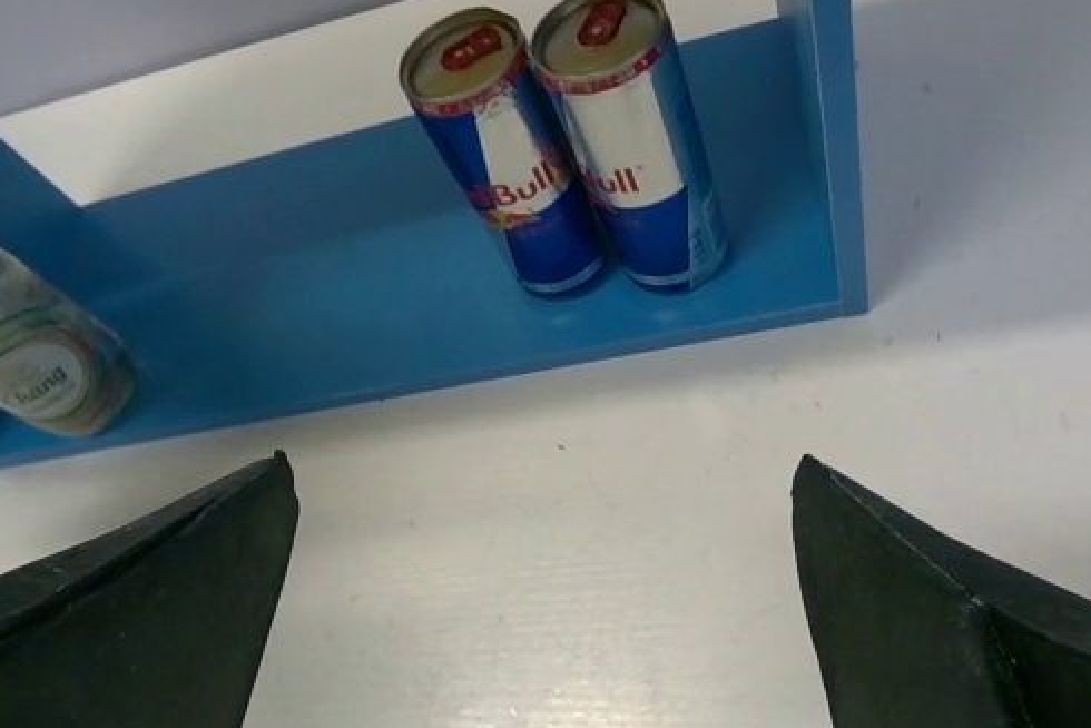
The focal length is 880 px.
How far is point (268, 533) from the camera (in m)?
0.138
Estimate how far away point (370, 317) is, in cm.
46.7
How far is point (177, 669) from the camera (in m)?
0.107
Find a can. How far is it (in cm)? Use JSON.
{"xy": [604, 45], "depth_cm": 30.8}
